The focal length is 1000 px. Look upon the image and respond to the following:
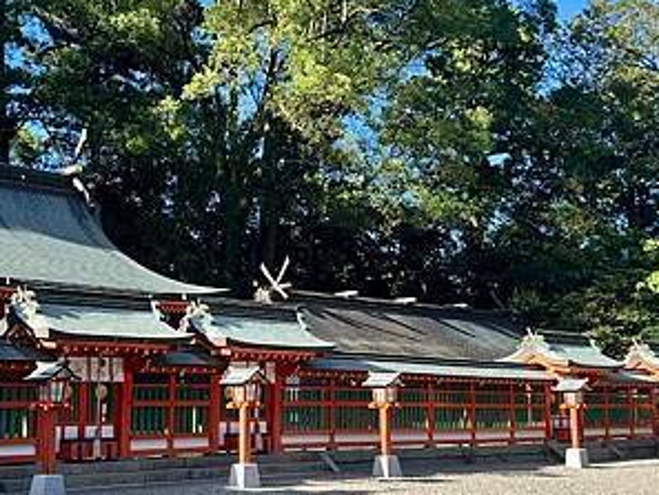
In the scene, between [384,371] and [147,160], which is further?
[147,160]

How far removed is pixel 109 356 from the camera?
17480 mm

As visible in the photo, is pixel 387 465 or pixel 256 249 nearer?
pixel 387 465

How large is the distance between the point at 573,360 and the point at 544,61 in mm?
15192

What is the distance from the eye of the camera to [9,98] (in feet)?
101

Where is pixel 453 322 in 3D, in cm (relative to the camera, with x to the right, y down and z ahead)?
(359, 219, 2960)

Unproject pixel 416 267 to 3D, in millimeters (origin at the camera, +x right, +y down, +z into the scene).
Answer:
(3099, 712, 36587)

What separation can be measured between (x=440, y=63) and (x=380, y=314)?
843 centimetres

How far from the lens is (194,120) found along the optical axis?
29.1 m

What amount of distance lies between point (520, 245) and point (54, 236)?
16717mm

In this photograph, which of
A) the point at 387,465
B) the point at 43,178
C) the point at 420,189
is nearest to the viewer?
the point at 387,465

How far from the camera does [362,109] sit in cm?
2852

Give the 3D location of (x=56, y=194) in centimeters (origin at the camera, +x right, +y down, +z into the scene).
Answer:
(-699, -136, 2512)

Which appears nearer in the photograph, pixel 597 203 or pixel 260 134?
pixel 260 134

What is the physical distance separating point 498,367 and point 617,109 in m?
14.0

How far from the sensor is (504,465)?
2305cm

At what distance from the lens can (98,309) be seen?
17.6 metres

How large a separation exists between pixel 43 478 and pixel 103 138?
1680 cm

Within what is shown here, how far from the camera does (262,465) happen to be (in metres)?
18.9

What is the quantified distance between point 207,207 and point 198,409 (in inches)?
495

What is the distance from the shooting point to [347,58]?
26774 millimetres

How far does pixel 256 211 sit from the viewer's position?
3123 centimetres

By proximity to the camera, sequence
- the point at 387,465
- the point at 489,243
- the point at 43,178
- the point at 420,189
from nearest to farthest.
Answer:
the point at 387,465, the point at 43,178, the point at 420,189, the point at 489,243
